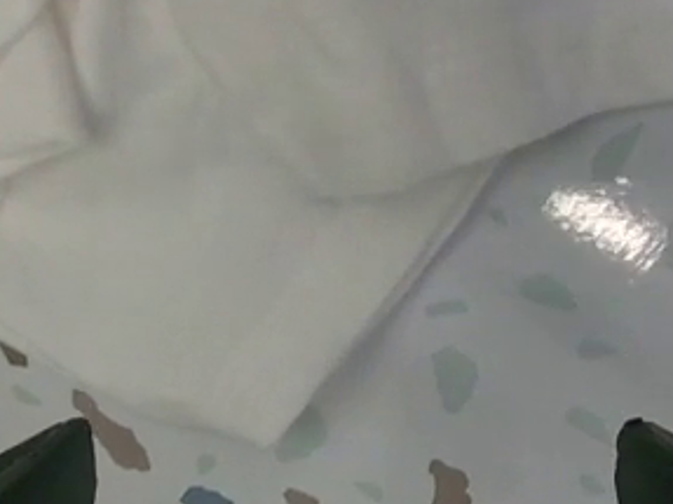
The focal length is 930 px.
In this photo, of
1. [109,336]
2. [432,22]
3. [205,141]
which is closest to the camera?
[432,22]

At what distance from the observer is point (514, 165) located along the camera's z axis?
0.687 feet

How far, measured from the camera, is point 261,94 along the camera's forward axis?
0.707 ft

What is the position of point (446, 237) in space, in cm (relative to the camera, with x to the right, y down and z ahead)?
(2.6, -0.3, 22.0)

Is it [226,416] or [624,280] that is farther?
[226,416]

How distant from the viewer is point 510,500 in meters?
0.24

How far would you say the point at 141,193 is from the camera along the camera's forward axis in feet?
0.76

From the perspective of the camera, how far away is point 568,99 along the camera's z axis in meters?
0.20

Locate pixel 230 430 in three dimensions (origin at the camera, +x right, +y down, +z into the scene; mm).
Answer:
(-29, 50, 256)

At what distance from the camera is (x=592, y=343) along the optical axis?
0.22m

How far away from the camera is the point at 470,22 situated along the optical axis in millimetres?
199

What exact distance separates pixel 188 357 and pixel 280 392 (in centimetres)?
2.7

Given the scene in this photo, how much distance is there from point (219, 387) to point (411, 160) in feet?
0.28

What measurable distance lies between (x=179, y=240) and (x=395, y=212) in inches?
2.22

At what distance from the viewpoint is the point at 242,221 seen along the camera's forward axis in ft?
0.75

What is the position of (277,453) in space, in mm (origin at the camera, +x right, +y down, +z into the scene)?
(-16, 57, 256)

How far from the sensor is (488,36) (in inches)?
7.84

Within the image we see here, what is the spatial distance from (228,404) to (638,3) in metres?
0.14

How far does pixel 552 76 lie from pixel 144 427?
14.8 cm

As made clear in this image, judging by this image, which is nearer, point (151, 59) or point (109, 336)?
point (151, 59)

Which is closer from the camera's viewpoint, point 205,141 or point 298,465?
point 205,141

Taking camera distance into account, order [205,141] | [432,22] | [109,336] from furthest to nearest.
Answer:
1. [109,336]
2. [205,141]
3. [432,22]
